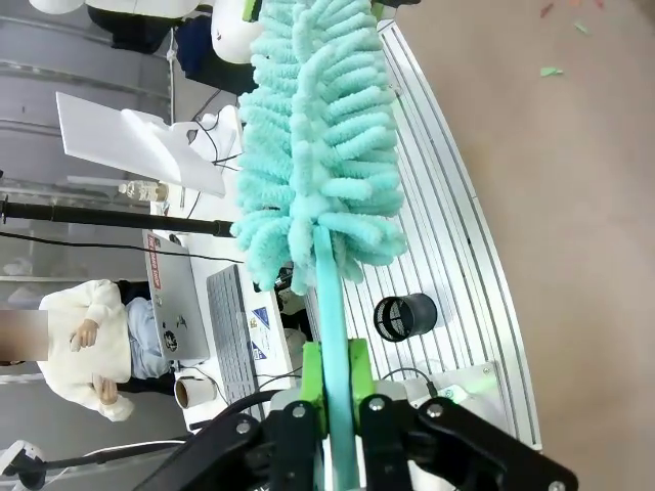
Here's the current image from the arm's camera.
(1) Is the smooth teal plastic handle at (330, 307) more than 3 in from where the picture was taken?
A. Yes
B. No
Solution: A
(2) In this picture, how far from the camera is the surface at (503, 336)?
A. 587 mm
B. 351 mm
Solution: A
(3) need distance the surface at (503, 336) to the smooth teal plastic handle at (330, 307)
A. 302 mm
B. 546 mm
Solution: B
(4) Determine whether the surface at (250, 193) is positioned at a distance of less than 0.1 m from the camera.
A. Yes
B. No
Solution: B
